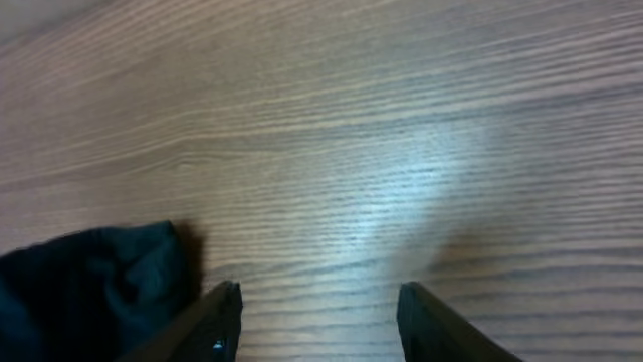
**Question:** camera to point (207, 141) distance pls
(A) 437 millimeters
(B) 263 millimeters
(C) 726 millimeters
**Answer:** B

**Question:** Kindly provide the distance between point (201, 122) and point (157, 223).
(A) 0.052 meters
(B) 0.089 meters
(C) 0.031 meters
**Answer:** B

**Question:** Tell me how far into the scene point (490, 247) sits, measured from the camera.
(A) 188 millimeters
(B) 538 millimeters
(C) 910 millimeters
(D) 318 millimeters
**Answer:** A

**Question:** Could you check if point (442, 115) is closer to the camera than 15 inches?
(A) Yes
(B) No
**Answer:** A

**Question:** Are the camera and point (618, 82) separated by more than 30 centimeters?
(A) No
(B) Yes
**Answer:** A

